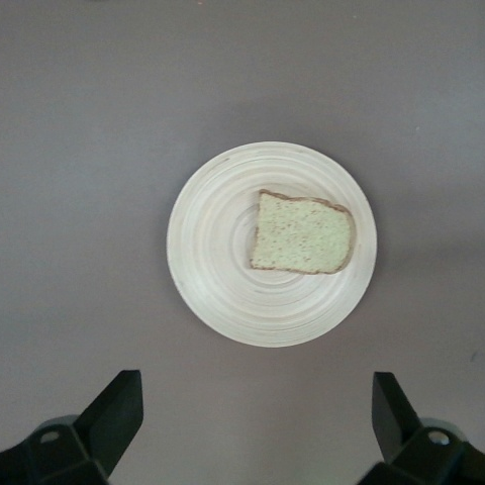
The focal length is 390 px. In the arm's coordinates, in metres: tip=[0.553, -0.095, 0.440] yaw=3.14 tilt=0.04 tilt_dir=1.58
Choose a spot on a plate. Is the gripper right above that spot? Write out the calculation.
Plate: pixel (264, 308)
Going straight down, the gripper lands at: (274, 253)
Gap right in the image: about -0.020 m
Gap up in the image: about -0.088 m
Image right, in the arm's axes = (cos(yaw), sin(yaw)) = (cos(3.14), sin(3.14)) = (-1.000, 0.002)
Image up, in the arm's axes = (-sin(yaw), cos(yaw)) = (-0.002, -1.000)
Move = gap right * image right + gap up * image up = -0.020 * (-1.000, 0.002) + (-0.088) * (-0.002, -1.000) = (0.020, 0.088) m
Target = tip + move = (0.553, -0.095) + (0.020, 0.088) = (0.573, -0.007) m
Length of the move = sqrt(0.020^2 + 0.088^2) = 0.090 m
Lined up (within 0.02 m)? 0.090 >= 0.02, so no
